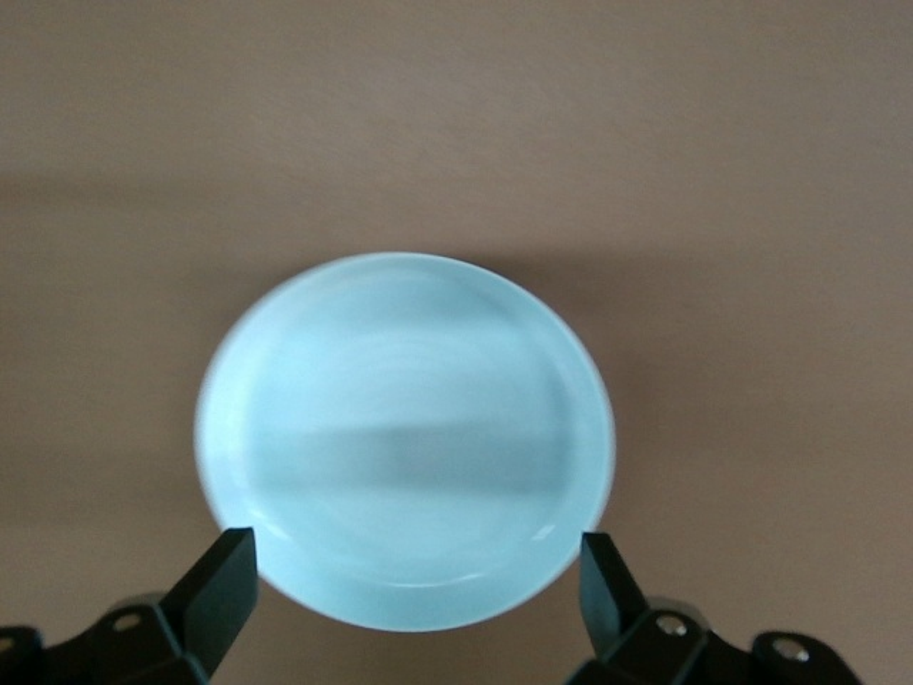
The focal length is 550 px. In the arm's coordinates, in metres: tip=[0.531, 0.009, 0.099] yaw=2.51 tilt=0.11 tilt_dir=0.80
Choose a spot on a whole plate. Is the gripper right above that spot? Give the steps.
Whole plate: pixel (407, 443)
Going straight down, the gripper lands at: (438, 424)
Error right in the picture ≈ -0.015 m
Error up in the picture ≈ -0.010 m
Picture right, in the arm's axes = (cos(yaw), sin(yaw)) = (cos(2.51), sin(2.51)) = (-0.807, 0.590)
Picture up, in the arm's axes = (-sin(yaw), cos(yaw)) = (-0.590, -0.807)
Move = error right × picture right + error up × picture up = -0.015 × (-0.807, 0.590) + (-0.010) × (-0.590, -0.807) = (0.018, -0.001) m
New position = tip + move = (0.531, 0.009) + (0.018, -0.001) = (0.549, 0.008) m
Distance to move = √(0.018² + (-0.001)²) = 0.018 m
Lined up (within 0.02 m)? 0.018 < 0.02, so yes
